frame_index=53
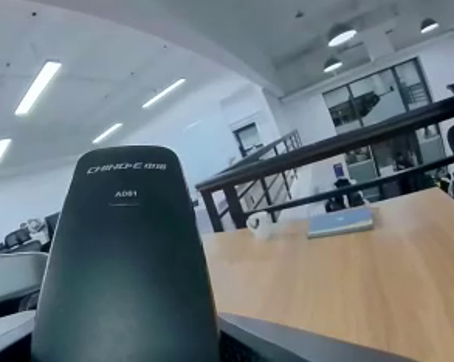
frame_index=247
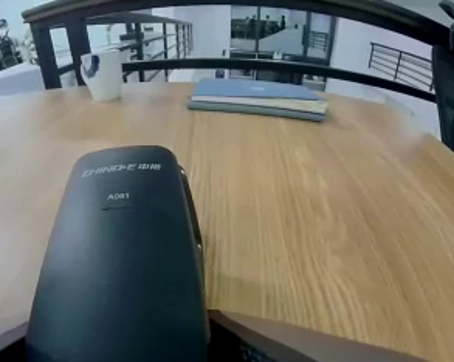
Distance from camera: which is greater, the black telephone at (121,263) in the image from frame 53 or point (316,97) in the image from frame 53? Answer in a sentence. It's point (316,97) in the image from frame 53.
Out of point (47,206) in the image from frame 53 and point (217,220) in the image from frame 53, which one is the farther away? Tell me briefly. Probably point (47,206) in the image from frame 53.
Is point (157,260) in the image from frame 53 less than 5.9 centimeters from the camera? No.
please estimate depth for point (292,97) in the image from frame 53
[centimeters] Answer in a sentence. It's about 668 centimeters away.
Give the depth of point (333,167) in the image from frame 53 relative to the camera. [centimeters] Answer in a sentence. The camera is 672 centimeters from point (333,167) in the image from frame 53.
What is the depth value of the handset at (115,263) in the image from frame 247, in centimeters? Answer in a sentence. It's 7 centimeters away.
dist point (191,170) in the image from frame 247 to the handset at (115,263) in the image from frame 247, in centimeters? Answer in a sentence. I get 16 centimeters.
